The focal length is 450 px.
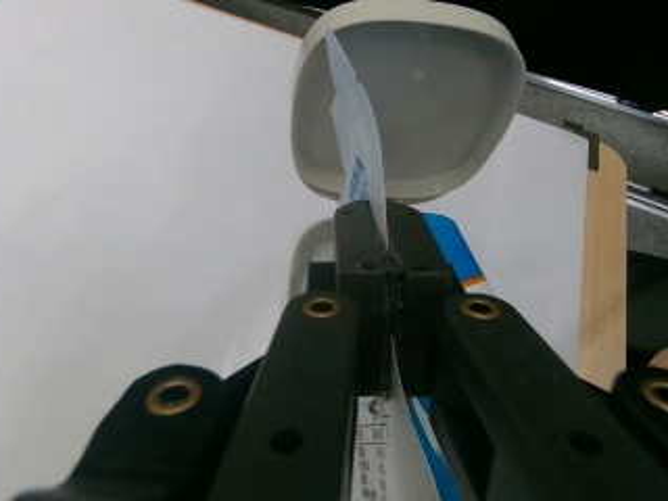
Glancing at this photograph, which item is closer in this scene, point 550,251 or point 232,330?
point 232,330

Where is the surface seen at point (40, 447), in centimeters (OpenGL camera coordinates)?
(-14.2, -9.5, -22.0)

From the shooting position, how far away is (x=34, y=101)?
32.8cm

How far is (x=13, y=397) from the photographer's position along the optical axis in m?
0.230

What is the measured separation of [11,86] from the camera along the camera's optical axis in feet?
1.092

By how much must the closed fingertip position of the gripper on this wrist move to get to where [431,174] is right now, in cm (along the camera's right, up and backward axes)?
(2.7, 3.3, -7.3)

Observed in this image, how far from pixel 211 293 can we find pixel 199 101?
16.2 centimetres

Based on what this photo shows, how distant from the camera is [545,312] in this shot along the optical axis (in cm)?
29.3

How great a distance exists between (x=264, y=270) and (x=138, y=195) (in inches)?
3.90

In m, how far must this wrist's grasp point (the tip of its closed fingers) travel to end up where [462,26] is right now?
0.069

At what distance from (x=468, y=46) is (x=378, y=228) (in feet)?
0.232

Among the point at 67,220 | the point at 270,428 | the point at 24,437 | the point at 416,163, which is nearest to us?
the point at 270,428

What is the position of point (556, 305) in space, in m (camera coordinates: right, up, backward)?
(0.148, -0.037, -0.296)

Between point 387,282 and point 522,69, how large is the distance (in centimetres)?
9.2

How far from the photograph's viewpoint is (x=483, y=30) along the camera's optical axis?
125 millimetres

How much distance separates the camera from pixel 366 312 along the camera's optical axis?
0.087m

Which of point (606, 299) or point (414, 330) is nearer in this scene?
point (414, 330)

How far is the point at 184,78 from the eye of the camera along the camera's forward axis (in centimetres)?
35.8

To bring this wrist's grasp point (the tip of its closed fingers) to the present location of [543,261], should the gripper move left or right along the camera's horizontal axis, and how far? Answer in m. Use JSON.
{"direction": "right", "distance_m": 0.134}

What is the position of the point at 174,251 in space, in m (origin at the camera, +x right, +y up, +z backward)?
(-0.098, -0.001, -0.281)

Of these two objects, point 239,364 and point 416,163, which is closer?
point 416,163

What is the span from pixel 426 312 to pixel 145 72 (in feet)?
1.152

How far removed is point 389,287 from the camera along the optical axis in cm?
8.9

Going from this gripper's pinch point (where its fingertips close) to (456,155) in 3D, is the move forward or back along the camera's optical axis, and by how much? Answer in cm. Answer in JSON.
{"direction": "forward", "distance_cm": 6.6}

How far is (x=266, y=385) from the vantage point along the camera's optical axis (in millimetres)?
61

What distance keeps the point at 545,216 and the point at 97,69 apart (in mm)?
359

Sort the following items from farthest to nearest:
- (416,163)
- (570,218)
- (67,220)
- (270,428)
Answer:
(570,218)
(67,220)
(416,163)
(270,428)
